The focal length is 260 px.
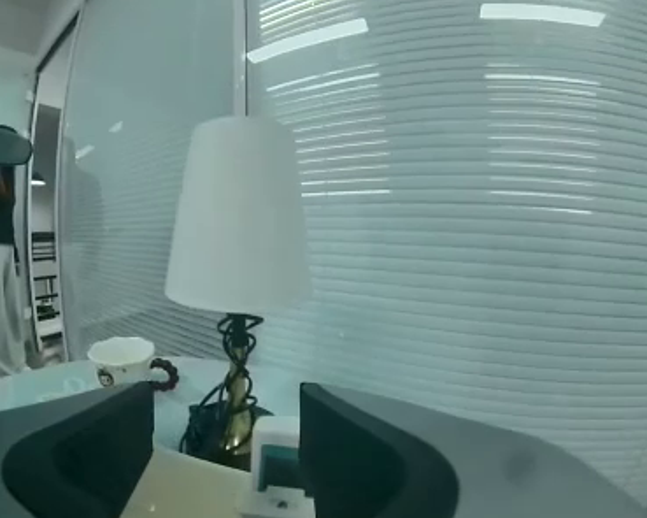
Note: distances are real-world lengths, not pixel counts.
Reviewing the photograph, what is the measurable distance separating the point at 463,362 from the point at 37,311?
8.537 ft

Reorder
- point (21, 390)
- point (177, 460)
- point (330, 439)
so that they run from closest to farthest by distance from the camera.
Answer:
point (330, 439), point (177, 460), point (21, 390)

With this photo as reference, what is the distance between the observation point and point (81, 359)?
83.7 cm

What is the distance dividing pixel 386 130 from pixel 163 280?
0.619 meters

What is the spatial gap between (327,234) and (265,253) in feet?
0.893

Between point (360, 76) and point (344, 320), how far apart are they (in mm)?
432

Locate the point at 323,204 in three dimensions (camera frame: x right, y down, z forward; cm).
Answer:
(0.2, -9.6, 47.8)

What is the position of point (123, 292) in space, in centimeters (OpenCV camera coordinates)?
(-62.4, 11.2, 67.5)

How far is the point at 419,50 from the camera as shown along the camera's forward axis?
0.402 m

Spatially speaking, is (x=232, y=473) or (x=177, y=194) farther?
(x=177, y=194)

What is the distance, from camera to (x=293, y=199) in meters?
0.238

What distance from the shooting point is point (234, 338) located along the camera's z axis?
278mm

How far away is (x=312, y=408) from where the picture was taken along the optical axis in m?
0.083

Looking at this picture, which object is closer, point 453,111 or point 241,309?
point 241,309

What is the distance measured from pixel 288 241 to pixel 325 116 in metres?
0.336

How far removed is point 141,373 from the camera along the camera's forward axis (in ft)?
0.992

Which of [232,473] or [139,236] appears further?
[139,236]

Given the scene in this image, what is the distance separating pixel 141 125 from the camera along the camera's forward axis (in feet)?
1.960

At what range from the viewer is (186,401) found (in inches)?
13.74

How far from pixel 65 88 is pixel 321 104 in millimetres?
1339

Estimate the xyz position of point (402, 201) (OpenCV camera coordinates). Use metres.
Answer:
(0.129, -0.091, 0.441)

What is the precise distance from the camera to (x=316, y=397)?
0.268ft

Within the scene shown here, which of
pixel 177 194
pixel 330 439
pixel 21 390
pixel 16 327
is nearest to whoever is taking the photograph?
pixel 330 439
